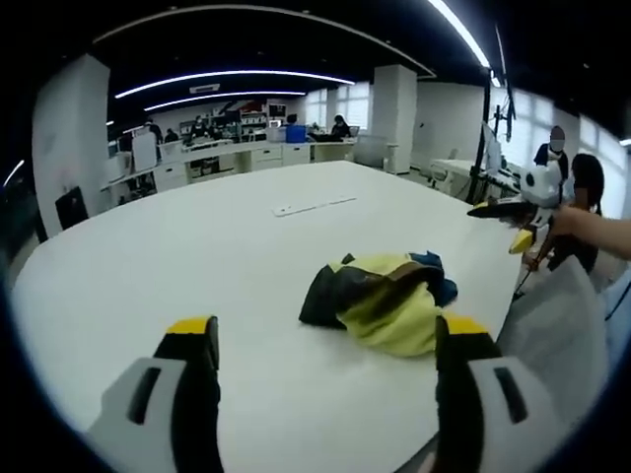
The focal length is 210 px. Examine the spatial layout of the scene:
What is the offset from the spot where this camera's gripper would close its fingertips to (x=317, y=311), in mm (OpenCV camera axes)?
(-6, 57, 143)

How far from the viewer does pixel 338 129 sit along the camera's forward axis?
3964 mm

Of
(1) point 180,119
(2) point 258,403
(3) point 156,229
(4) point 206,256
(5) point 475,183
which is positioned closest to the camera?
(2) point 258,403

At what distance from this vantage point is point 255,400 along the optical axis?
16.8cm

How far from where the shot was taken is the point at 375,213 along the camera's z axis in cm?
60.9

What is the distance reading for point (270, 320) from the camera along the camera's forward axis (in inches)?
10.93

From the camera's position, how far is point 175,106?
400.5 centimetres

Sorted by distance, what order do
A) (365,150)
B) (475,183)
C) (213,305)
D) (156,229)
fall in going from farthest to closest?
(365,150), (475,183), (156,229), (213,305)

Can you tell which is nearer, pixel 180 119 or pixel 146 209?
pixel 146 209

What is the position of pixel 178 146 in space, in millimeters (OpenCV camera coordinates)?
(-1568, -927, 1695)

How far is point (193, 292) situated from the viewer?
0.312 m

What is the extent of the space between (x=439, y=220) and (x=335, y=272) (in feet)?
1.564

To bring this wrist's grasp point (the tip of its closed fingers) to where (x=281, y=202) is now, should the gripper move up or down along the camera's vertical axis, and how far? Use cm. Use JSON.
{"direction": "up", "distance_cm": 14.8}

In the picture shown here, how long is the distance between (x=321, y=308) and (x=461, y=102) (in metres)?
5.288

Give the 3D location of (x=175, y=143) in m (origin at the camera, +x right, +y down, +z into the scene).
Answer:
(-1.600, -0.952, 1.648)

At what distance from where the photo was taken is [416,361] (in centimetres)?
21.3

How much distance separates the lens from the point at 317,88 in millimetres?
5669

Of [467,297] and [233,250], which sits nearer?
[467,297]

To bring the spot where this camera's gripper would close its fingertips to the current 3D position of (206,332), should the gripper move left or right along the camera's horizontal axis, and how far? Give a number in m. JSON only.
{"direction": "left", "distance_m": 0.054}

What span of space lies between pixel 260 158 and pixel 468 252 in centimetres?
236.8

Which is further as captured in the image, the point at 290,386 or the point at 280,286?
the point at 280,286

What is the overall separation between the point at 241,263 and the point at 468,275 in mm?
476

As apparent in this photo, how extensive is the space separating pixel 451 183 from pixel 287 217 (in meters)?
2.464

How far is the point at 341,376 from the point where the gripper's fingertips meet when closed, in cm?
14.7

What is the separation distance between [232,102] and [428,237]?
22.243 feet

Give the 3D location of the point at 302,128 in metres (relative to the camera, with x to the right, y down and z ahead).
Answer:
(-0.297, -1.387, 2.529)

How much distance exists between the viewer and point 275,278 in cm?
36.0
